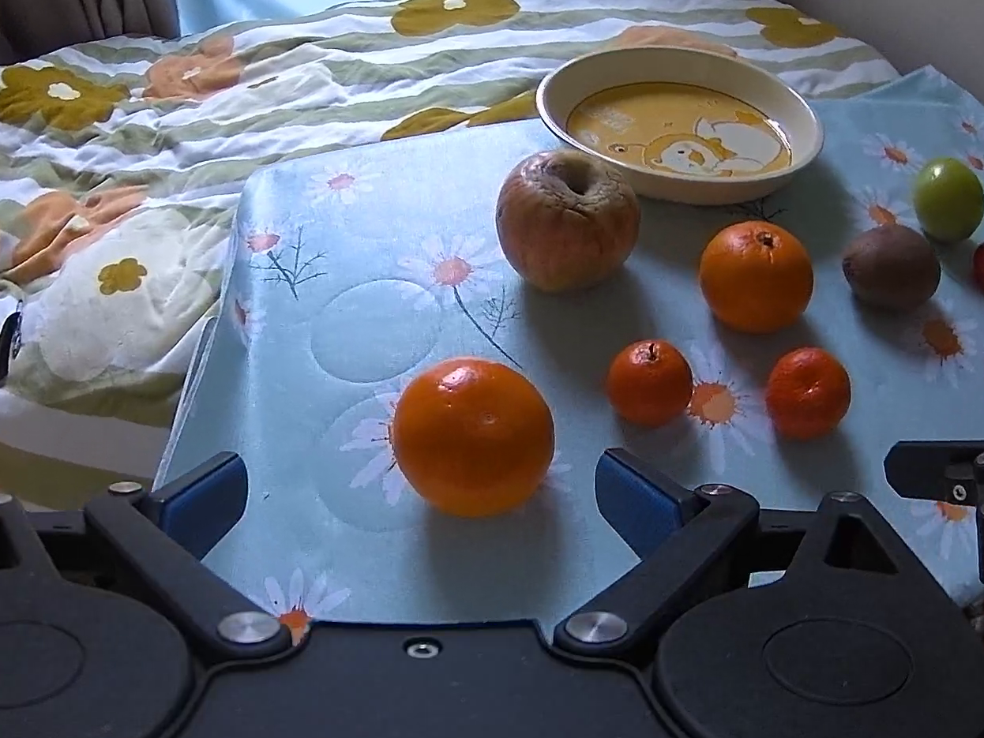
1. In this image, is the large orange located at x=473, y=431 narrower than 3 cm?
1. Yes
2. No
2.
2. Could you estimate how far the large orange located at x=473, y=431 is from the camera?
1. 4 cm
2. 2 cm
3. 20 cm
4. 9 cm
3.
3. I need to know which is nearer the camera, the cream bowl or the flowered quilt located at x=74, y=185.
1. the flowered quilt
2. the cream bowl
2.
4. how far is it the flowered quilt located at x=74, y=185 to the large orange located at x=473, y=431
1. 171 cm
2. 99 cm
2.
